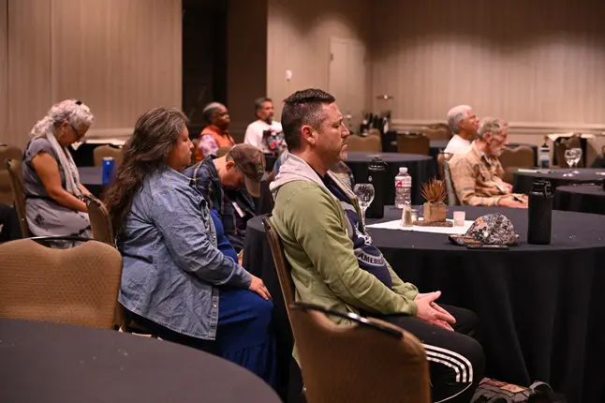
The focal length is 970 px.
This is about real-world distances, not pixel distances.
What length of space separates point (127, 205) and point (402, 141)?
849cm

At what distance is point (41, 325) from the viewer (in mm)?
2402

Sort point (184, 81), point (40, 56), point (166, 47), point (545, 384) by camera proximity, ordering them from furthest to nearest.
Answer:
1. point (184, 81)
2. point (166, 47)
3. point (40, 56)
4. point (545, 384)

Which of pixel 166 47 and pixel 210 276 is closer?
pixel 210 276

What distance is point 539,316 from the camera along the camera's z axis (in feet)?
12.4

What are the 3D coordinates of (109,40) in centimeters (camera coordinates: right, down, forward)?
(-216, -179, 1085)

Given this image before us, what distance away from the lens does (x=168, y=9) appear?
39.2 feet

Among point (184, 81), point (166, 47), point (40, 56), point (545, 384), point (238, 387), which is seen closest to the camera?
point (238, 387)

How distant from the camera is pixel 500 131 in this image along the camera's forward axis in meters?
6.71

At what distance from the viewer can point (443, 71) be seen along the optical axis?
54.9ft

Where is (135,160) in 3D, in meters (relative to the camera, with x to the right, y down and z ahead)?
(-0.67, -0.16, 3.91)

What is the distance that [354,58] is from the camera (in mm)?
16656

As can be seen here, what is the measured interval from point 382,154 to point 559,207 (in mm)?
3755

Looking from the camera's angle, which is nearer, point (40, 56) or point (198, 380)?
point (198, 380)

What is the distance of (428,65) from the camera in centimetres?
1683

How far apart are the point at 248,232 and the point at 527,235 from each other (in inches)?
47.7

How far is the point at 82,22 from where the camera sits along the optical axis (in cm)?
1038

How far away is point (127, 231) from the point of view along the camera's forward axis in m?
3.86

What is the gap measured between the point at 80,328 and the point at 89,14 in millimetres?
8618

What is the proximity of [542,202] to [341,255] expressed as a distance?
126 cm

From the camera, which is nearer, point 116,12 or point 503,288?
point 503,288

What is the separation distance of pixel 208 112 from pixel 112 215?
6.32 metres

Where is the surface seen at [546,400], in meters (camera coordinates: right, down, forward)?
(0.78, 0.64, 3.12)
